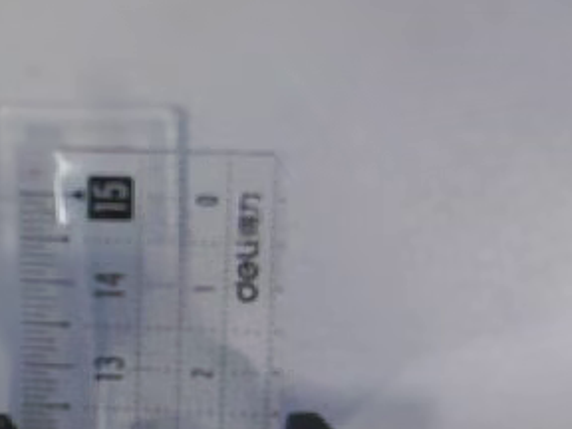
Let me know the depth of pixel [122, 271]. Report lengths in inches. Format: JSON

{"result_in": 4.8}

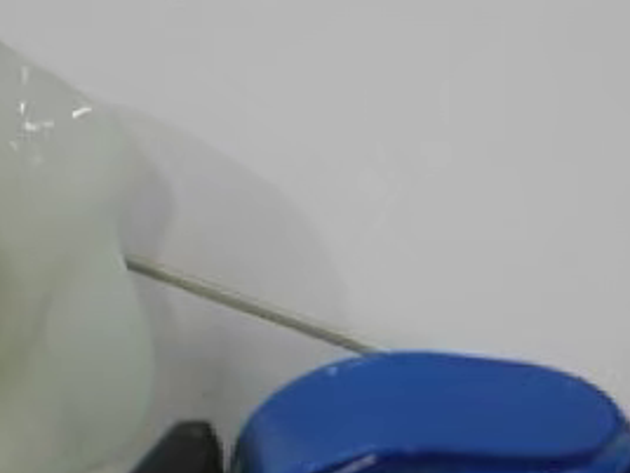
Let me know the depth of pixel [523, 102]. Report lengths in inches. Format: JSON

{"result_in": 14.4}

